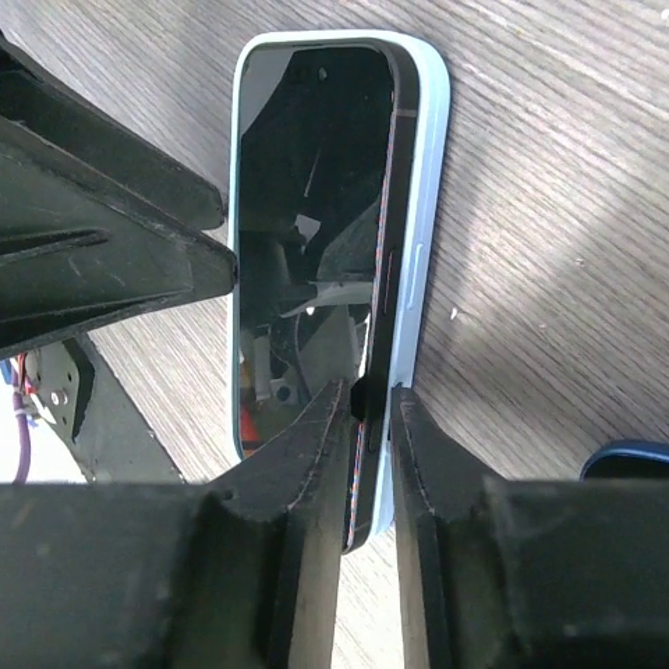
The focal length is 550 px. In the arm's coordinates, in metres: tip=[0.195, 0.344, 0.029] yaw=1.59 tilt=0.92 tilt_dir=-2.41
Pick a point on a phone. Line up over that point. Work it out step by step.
Phone: pixel (340, 119)
Spot straight below the gripper: (368, 399)
Offset right in the image ≈ -0.011 m
Offset up in the image ≈ 0.073 m
Image right, in the arm's axes = (cos(yaw), sin(yaw)) = (cos(1.59), sin(1.59)) = (-0.019, 1.000)
Image up, in the arm's axes = (-sin(yaw), cos(yaw)) = (-1.000, -0.019)
Move = offset right × image right + offset up × image up = -0.011 × (-0.019, 1.000) + 0.073 × (-1.000, -0.019) = (-0.073, -0.012) m
New position = tip + move = (0.195, 0.344) + (-0.073, -0.012) = (0.122, 0.332) m
Distance to move = √((-0.073)² + (-0.012)²) = 0.074 m
Lined up before moving (within 0.02 m)? 0.074 ≥ 0.02, so no
